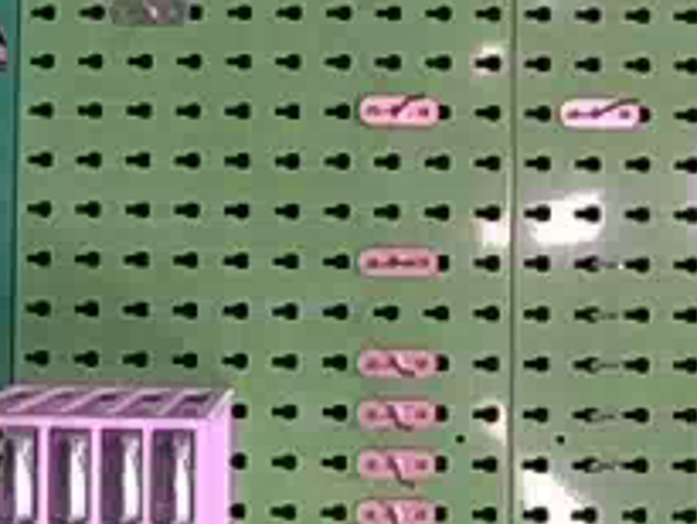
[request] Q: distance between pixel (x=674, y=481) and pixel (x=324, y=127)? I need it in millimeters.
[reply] 492
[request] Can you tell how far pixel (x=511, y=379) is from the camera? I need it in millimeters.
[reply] 734
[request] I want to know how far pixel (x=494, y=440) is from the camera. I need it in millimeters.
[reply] 734
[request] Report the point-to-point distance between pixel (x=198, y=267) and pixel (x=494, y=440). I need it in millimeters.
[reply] 339
